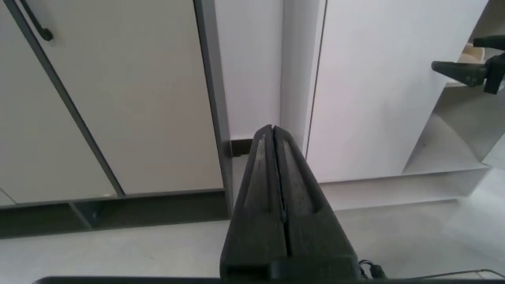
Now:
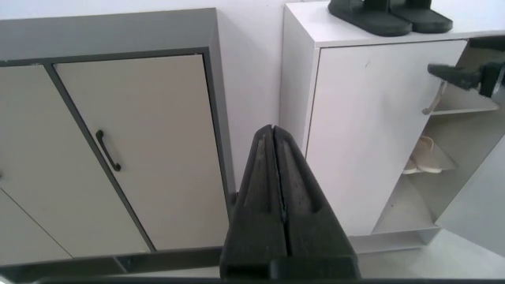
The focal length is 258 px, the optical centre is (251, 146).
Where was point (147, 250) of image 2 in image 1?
[114, 194]
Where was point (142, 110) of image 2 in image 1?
out of view
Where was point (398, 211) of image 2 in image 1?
[433, 150]
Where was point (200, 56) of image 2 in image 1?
out of view
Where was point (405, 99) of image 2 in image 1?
out of view
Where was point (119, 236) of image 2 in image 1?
[74, 170]
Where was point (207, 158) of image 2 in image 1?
[182, 30]
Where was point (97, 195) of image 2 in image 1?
[31, 97]
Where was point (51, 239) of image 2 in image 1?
out of view
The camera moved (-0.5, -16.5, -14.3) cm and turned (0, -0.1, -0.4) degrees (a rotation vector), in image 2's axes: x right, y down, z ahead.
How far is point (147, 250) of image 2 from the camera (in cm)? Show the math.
Match in image 1: (114, 194)
Lens distortion: small
Corrected for the turn = (114, 194) rotated by (0, 0.1, 0.4) degrees = (114, 193)
Disparity in y = 193 - 250 = -57 px
Pixels from centre = 193 - 146 = 47 px
Depth = (focal length · move down - pixels from centre · move ahead) / disparity = (258 · (-16.5) - 47 · (-14.3)) / (-57) = (-4257 - (-672.1)) / (-57) = -3584.9 / (-57) = 62.9 cm
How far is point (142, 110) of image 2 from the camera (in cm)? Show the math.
Match in image 1: out of view, so can't triangulate
Estimated depth ≈ 39.3 cm
